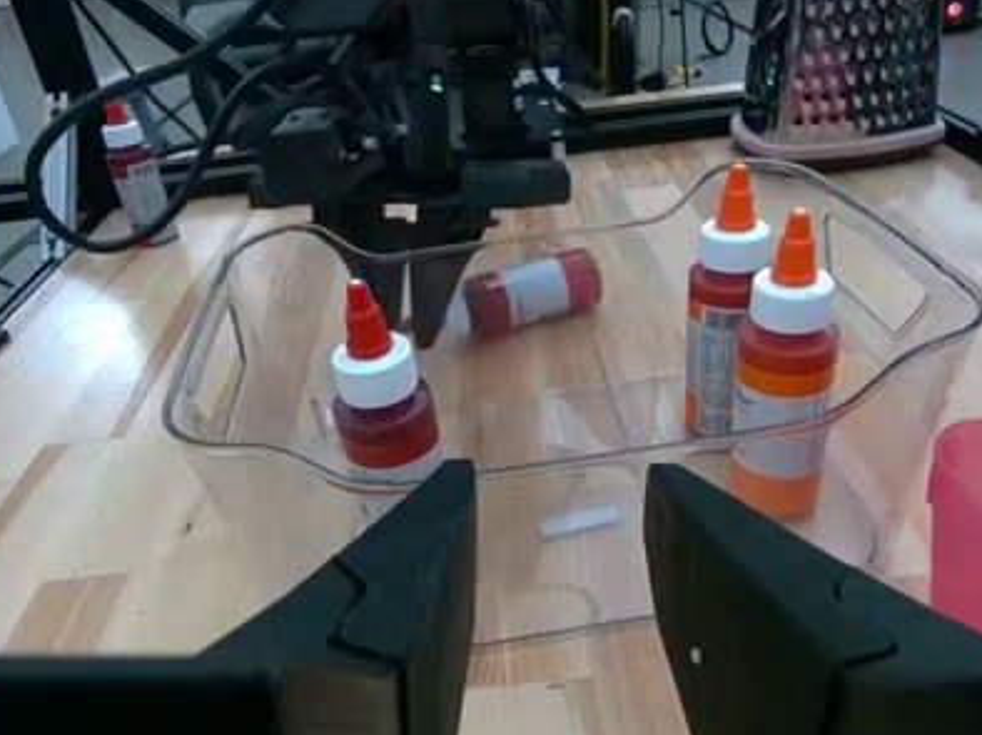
With respect to the fingers, the sauce bottle at pixel (738,240) is located on the right.
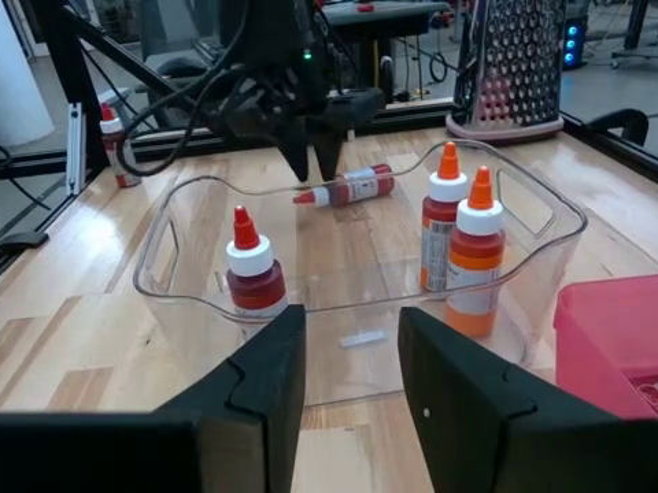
With respect to the fingers, the sauce bottle at pixel (450,180) is located on the right.
